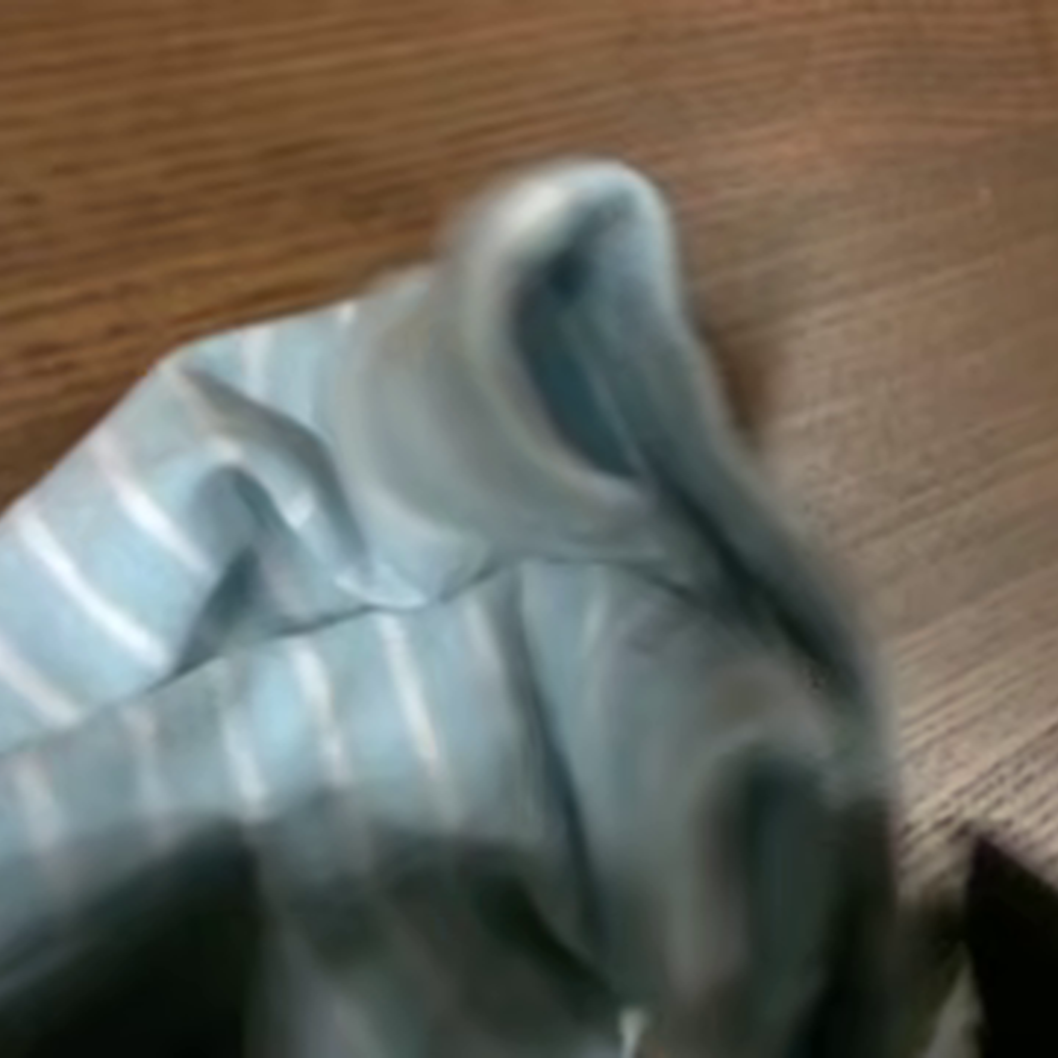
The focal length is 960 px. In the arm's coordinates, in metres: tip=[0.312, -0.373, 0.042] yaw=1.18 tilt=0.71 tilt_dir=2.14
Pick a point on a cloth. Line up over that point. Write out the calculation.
Cloth: at (354, 750)
Spot straight below the gripper: (474, 799)
Error right in the image ≈ -0.017 m
Error up in the image ≈ 0.007 m
Image right, in the arm's axes = (cos(yaw), sin(yaw)) = (cos(1.18), sin(1.18)) = (0.381, 0.925)
Image up, in the arm's axes = (-sin(yaw), cos(yaw)) = (-0.925, 0.381)
Move = error right * image right + error up * image up = -0.017 * (0.381, 0.925) + 0.007 * (-0.925, 0.381) = (-0.013, -0.013) m
Target = tip + move = (0.312, -0.373) + (-0.013, -0.013) = (0.299, -0.386) m
Distance to move = sqrt((-0.013)^2 + (-0.013)^2) = 0.018 m
Lined up already (within 0.02 m)? 0.018 < 0.02, so yes
